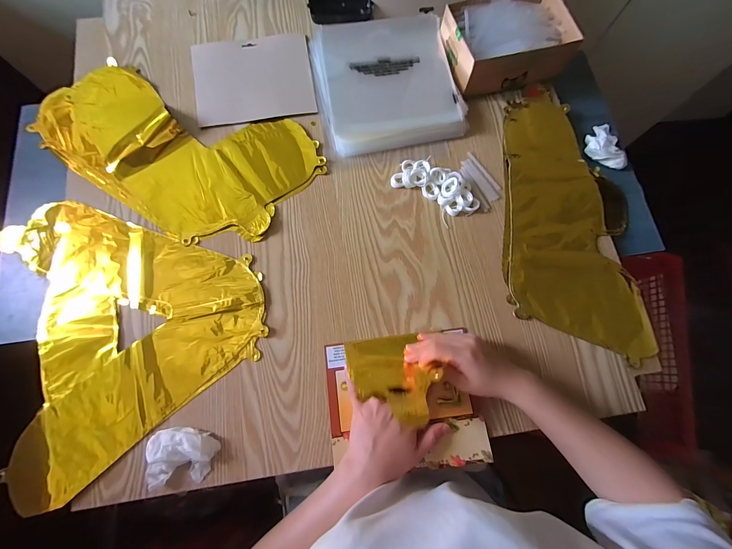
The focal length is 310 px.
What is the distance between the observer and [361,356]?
403mm

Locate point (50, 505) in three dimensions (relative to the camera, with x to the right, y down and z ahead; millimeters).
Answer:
(-384, 281, 381)

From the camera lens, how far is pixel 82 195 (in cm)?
47.8

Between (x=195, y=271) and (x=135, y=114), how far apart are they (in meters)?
0.300

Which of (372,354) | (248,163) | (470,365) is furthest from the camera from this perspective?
(248,163)

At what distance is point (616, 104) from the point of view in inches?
51.30

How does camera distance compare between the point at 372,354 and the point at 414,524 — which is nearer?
the point at 414,524

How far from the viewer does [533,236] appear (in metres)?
0.469

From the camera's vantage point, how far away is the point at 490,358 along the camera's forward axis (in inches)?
14.38

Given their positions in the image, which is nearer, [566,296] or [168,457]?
[168,457]

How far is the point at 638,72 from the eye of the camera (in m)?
1.188

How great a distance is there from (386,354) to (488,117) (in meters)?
0.428

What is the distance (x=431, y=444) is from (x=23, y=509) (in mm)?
504

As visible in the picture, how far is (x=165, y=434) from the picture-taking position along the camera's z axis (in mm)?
383

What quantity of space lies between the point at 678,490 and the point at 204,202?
671mm

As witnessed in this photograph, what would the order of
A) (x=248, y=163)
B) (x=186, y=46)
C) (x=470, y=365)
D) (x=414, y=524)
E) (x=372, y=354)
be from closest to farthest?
(x=414, y=524)
(x=470, y=365)
(x=372, y=354)
(x=248, y=163)
(x=186, y=46)

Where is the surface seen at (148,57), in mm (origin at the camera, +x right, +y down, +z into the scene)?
(-381, -380, 549)

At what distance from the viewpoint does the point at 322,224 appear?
18.59 inches

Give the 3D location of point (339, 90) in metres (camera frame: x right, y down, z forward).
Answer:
(-0.042, -0.297, 0.505)

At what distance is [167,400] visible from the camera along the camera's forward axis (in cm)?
40.6

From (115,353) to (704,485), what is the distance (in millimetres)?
1166

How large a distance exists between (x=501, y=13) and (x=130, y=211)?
65.5cm

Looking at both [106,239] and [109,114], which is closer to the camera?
[106,239]
